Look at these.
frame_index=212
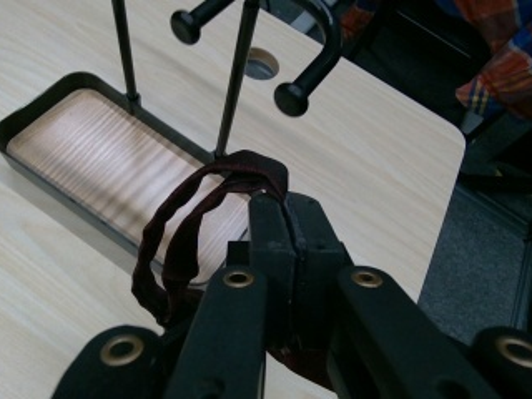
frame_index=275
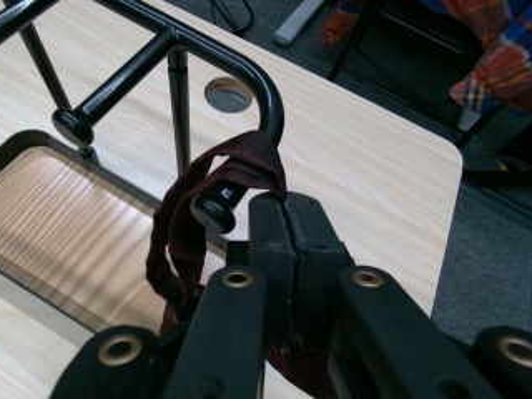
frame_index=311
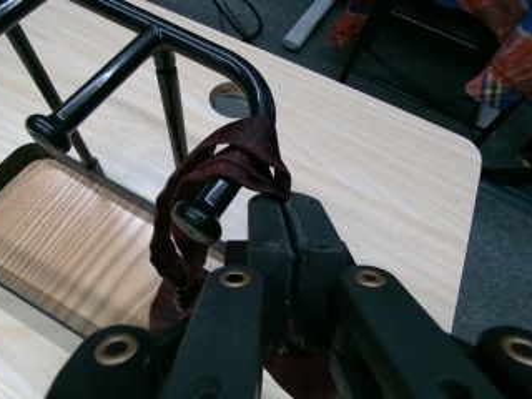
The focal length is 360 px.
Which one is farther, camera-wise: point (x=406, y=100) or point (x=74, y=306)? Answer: point (x=406, y=100)
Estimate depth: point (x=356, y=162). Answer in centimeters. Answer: 34.7 cm
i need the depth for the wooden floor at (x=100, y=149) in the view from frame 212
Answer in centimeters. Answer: 29.5 cm
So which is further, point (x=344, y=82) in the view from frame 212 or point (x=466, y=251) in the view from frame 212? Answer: point (x=466, y=251) in the view from frame 212
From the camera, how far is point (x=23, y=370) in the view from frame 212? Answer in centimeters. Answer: 22.2 cm
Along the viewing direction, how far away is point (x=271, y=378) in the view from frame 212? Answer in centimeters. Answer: 26.0 cm
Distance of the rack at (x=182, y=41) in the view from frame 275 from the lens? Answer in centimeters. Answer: 11.9 cm
